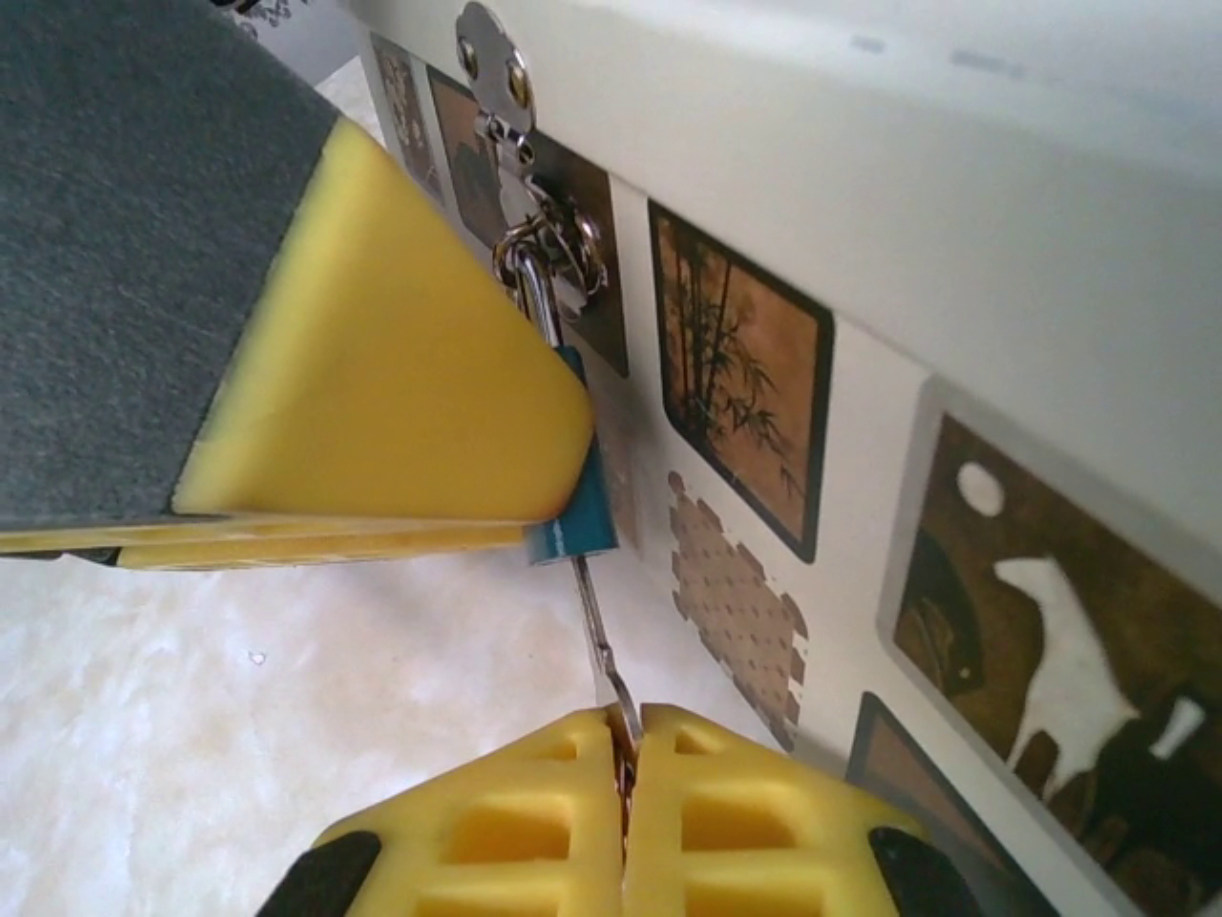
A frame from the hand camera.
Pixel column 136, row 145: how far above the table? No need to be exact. It's 135 millimetres up.
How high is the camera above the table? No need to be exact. It's 148 millimetres up.
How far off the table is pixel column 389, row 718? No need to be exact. It's 0 millimetres up.
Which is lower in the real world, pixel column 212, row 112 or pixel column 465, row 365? It's pixel column 465, row 365.
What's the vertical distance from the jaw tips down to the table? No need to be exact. I'd estimate 60 millimetres.
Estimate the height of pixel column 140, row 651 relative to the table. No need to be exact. It's 0 millimetres up.
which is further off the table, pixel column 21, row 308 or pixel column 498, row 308 It's pixel column 21, row 308.
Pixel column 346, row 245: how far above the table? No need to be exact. Its height is 123 millimetres.
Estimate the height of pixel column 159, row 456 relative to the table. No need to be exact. Its height is 121 millimetres.
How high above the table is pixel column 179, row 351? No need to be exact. Its height is 125 millimetres.
